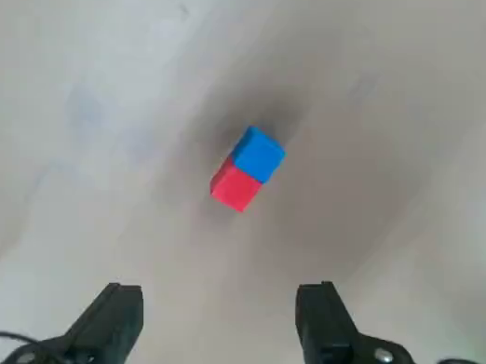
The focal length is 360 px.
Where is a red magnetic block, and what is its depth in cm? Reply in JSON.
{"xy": [236, 186], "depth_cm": 33.2}
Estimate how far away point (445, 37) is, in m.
0.34
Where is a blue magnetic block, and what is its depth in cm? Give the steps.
Location: (259, 153)
Edges: (238, 141), (276, 167)
Size in the image = √((276 - 238)² + (167 - 141)²) = 46 px
Physical size ≈ 4.3 cm
Distance = focal length · physical size / size in the image = 360 · 4.3 / 46 = 33.7 cm
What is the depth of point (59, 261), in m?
0.37
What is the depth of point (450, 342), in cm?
47.4
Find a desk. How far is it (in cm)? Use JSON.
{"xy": [86, 88], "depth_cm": 31.9}
